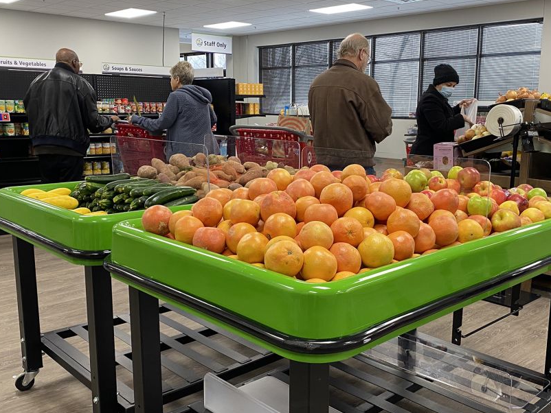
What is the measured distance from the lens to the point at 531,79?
11.6 metres

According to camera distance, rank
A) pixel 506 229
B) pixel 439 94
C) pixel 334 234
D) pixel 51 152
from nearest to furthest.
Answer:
pixel 334 234
pixel 506 229
pixel 439 94
pixel 51 152

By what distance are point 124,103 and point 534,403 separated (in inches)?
247

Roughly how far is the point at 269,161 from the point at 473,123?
3.79 m

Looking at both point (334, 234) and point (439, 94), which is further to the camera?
point (439, 94)

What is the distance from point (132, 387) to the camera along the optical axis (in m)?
2.67

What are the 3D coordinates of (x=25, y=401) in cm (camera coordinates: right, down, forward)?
(-110, 86, 258)

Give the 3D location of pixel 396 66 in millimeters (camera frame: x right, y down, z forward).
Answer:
(2930, -3409, 13951)

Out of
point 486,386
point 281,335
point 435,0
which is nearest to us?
point 281,335

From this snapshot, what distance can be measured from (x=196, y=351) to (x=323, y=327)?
1899mm

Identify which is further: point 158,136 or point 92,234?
point 158,136

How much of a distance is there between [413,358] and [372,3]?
10.2m

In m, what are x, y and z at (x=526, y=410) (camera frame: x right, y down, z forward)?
(0.95, 0.77, 2.12)

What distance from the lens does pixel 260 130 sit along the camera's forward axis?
16.1ft

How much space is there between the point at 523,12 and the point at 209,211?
37.6ft

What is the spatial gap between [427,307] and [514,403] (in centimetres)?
107

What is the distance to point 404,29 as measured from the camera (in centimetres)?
1337

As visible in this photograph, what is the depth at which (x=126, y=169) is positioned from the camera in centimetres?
297

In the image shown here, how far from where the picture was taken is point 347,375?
2706mm

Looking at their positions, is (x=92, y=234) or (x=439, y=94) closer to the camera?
(x=92, y=234)

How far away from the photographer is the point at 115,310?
12.3 ft

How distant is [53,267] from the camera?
4.80m

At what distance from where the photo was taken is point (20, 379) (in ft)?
8.80
